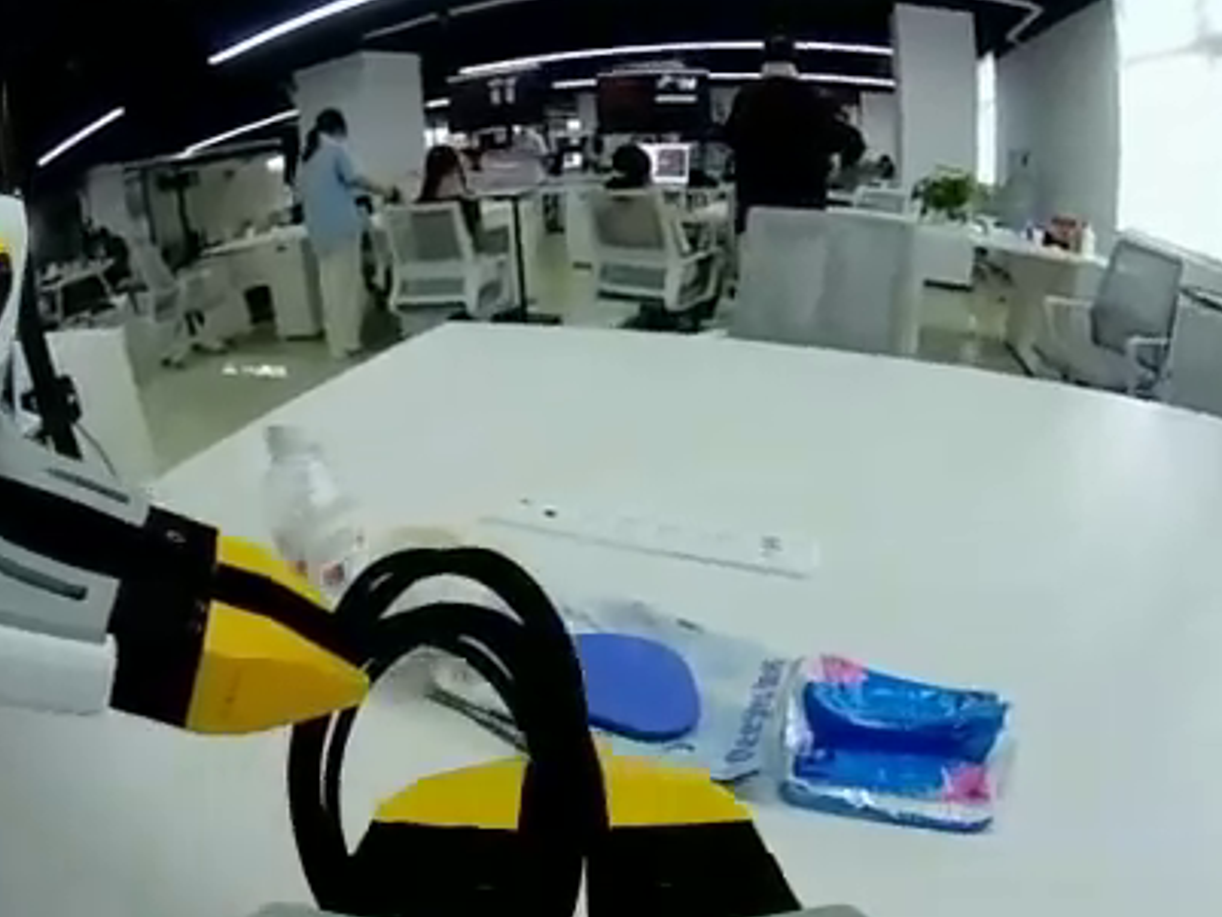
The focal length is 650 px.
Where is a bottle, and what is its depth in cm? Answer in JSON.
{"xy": [315, 516], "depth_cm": 37.8}
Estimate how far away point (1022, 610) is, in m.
0.392
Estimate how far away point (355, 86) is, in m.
4.815
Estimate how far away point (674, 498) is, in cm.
59.4
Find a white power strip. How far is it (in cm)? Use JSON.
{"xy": [790, 555], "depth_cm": 49.6}
